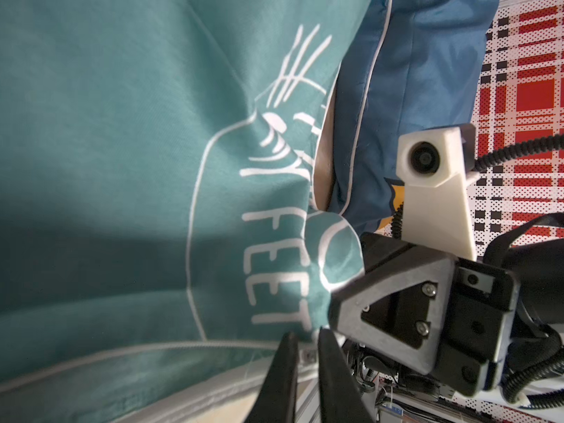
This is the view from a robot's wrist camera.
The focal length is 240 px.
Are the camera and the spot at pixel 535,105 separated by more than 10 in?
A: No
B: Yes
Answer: B
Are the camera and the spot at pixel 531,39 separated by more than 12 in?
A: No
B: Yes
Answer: B
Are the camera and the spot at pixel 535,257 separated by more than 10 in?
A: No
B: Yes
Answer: A
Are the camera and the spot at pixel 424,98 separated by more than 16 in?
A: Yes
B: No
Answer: B
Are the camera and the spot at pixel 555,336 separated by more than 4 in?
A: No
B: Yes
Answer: B
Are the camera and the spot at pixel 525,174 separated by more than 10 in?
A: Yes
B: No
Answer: A
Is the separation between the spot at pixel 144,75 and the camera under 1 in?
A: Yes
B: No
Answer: B
